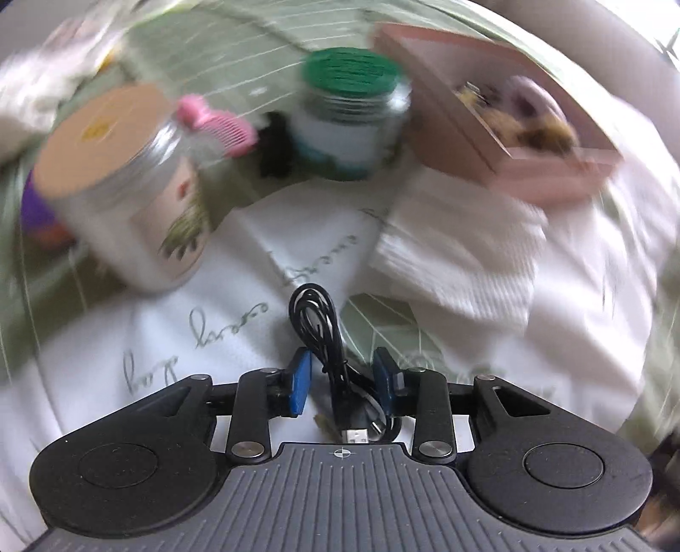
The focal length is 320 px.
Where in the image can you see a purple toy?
(34, 208)

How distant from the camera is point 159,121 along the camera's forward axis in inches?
4.10

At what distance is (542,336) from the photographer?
0.610 ft

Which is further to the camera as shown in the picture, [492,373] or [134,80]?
[134,80]

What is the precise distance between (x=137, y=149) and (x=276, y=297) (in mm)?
111

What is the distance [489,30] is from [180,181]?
67.4 cm

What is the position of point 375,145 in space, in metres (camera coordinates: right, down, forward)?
(0.021, -0.087, 0.191)

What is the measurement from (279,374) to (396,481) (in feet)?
0.187

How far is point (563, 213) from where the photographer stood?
0.235 m

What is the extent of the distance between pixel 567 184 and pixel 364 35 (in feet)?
1.078

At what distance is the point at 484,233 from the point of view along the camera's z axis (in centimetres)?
18.7

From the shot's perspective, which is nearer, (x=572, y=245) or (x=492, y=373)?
(x=492, y=373)

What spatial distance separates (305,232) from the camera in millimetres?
200

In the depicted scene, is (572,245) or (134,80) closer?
(572,245)

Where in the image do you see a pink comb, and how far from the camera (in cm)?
[221,128], 22.8 cm

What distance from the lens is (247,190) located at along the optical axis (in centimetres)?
20.9

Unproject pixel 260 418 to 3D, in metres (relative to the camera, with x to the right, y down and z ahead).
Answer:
(-0.020, 0.033, 0.070)

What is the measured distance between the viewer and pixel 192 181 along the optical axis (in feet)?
0.455

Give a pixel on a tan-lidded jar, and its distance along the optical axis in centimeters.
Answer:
[123, 187], 9.9 centimeters

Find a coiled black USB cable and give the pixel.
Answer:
[323,336]

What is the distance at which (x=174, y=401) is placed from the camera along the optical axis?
0.247 feet
